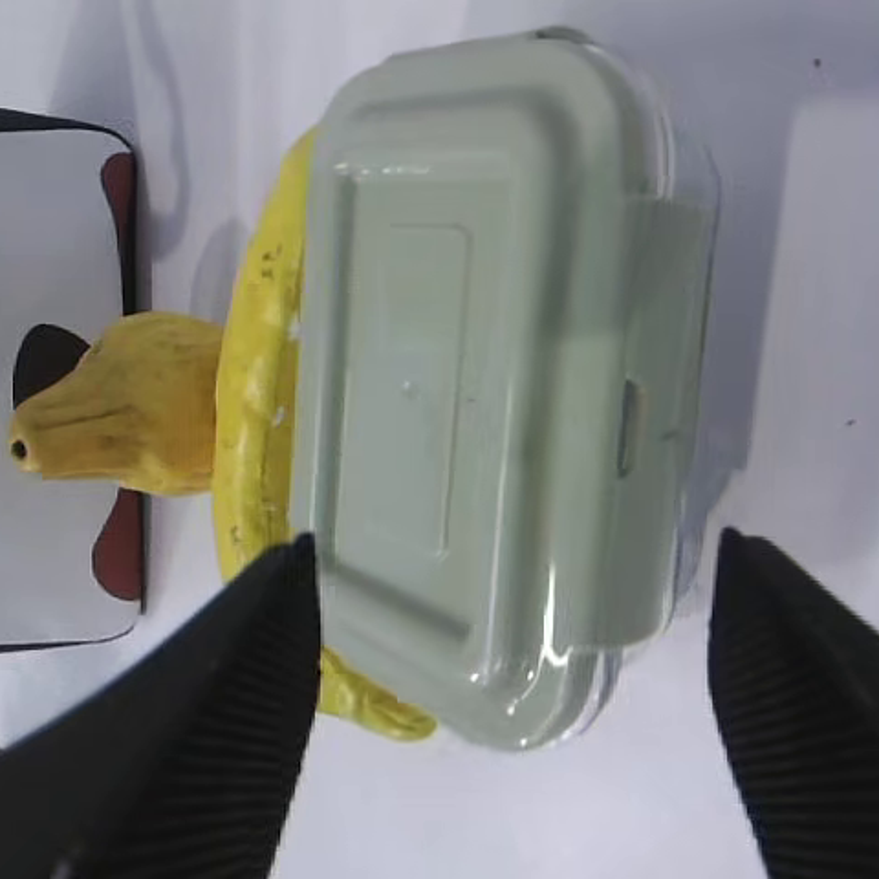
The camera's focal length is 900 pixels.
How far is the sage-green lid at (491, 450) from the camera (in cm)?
18.4
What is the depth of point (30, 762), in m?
0.07
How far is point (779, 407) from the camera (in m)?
0.20
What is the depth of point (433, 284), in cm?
19.1
